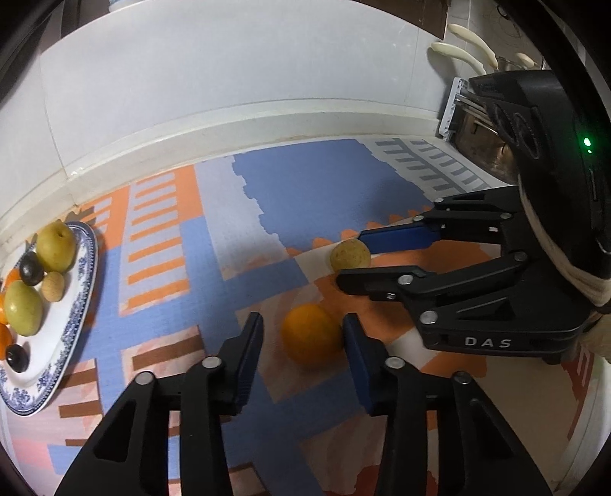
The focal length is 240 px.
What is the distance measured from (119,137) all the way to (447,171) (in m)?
0.473

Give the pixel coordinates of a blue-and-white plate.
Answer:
(73, 324)

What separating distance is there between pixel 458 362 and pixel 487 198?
0.366ft

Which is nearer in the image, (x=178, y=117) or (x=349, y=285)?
(x=349, y=285)

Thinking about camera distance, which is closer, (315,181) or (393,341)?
(393,341)

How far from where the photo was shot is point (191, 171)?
240 mm

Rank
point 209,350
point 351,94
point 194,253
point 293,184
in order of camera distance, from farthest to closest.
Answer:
point 351,94 → point 293,184 → point 194,253 → point 209,350

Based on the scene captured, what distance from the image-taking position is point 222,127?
25.5 centimetres

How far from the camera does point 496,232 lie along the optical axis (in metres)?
0.108

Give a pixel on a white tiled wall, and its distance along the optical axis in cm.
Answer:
(229, 76), 21.8 cm

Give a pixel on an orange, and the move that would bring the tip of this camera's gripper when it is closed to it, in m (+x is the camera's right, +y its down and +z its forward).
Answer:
[311, 338], offset (0.005, 0.003, -0.023)

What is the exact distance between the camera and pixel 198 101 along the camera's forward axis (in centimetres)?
22.4

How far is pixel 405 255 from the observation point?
6.99 inches

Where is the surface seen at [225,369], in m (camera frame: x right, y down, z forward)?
(-0.028, 0.039, 0.074)

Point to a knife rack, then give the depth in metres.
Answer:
(462, 111), 0.336 metres

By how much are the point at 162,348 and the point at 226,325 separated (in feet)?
0.147

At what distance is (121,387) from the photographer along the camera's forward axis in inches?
3.74

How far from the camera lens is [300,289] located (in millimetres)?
153

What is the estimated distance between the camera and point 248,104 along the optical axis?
260 millimetres

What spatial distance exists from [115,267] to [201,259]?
0.273 ft

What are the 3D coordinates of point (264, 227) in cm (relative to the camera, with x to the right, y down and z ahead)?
(-3.1, -2.5, 18.8)
